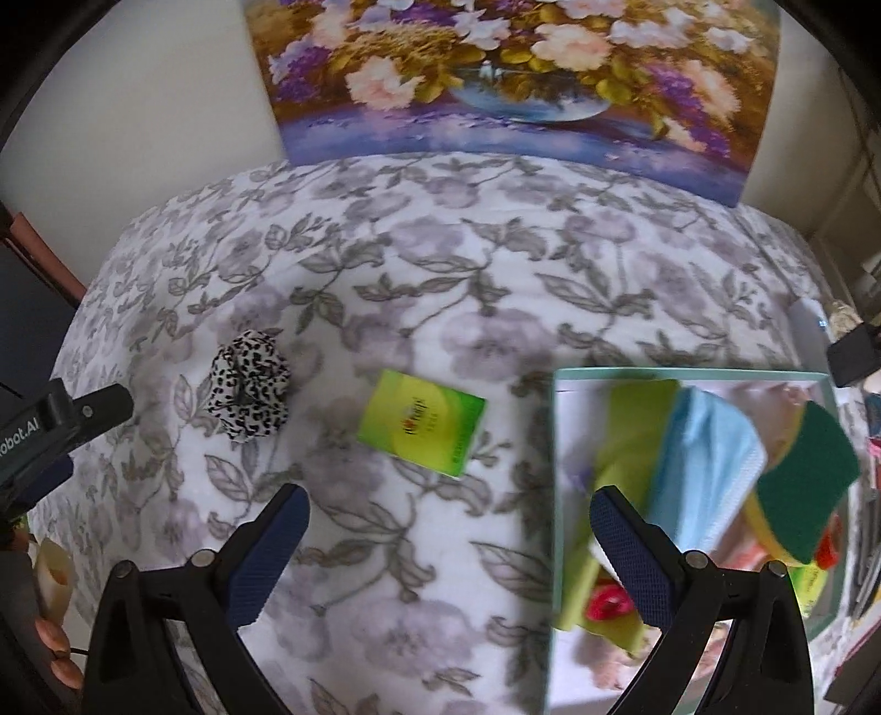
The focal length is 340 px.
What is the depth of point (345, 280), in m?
0.26
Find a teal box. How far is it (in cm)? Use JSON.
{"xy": [688, 375], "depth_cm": 17.9}
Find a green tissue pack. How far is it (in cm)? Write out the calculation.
Position in the image: (422, 421)
Endpoints: (367, 404), (472, 440)
Size in pixels = sqrt((472 - 367)**2 + (440 - 404)**2) = 111 px
True size ~ 6.3 cm
Depth = focal length * true size / size in pixels = 340 * 6.3 / 111 = 19.3 cm
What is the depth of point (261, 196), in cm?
33.7
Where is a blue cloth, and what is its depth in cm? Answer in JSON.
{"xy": [705, 468], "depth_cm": 11.8}
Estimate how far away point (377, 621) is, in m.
0.17
